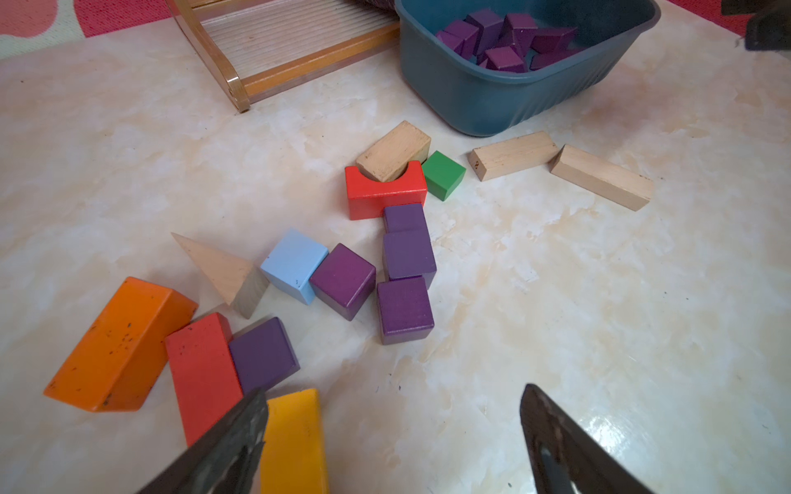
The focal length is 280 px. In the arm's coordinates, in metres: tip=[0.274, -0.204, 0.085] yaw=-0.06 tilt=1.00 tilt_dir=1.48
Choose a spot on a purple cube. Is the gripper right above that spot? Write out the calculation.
Purple cube: at (404, 308)
Going straight down, the gripper lands at: (384, 403)
Error right in the image ≈ 0.009 m
Error up in the image ≈ 0.045 m
Image right, in the arm's axes = (cos(yaw), sin(yaw)) = (cos(-0.06), sin(-0.06)) = (0.998, -0.060)
Image up, in the arm's axes = (-sin(yaw), cos(yaw)) = (0.060, 0.998)
Move = error right × image right + error up × image up = 0.009 × (0.998, -0.060) + 0.045 × (0.060, 0.998) = (0.012, 0.044) m
New position = tip + move = (0.274, -0.204) + (0.012, 0.044) = (0.286, -0.160) m
Length of the move = √(0.012² + 0.044²) = 0.046 m
Lined up (within 0.02 m)? 0.046 ≥ 0.02, so no
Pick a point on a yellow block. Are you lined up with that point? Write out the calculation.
Yellow block: at (293, 436)
Going straight down, the gripper lands at: (384, 403)
Error right in the image ≈ -0.046 m
Error up in the image ≈ -0.014 m
Image right, in the arm's axes = (cos(yaw), sin(yaw)) = (cos(-0.06), sin(-0.06)) = (0.998, -0.060)
Image up, in the arm's axes = (-sin(yaw), cos(yaw)) = (0.060, 0.998)
Move = error right × image right + error up × image up = -0.046 × (0.998, -0.060) + (-0.014) × (0.060, 0.998) = (-0.047, -0.011) m
New position = tip + move = (0.274, -0.204) + (-0.047, -0.011) = (0.227, -0.215) m
Length of the move = √((-0.047)² + (-0.011)²) = 0.048 m
Lined up (within 0.02 m)? 0.048 ≥ 0.02, so no
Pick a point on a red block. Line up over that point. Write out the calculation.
Red block: at (201, 372)
Going straight down, the gripper lands at: (384, 403)
Error right in the image ≈ -0.100 m
Error up in the image ≈ 0.014 m
Image right, in the arm's axes = (cos(yaw), sin(yaw)) = (cos(-0.06), sin(-0.06)) = (0.998, -0.060)
Image up, in the arm's axes = (-sin(yaw), cos(yaw)) = (0.060, 0.998)
Move = error right × image right + error up × image up = -0.100 × (0.998, -0.060) + 0.014 × (0.060, 0.998) = (-0.099, 0.020) m
New position = tip + move = (0.274, -0.204) + (-0.099, 0.020) = (0.175, -0.184) m
Length of the move = √((-0.099)² + 0.020²) = 0.101 m
Already lined up (within 0.02 m)? 0.101 ≥ 0.02, so no
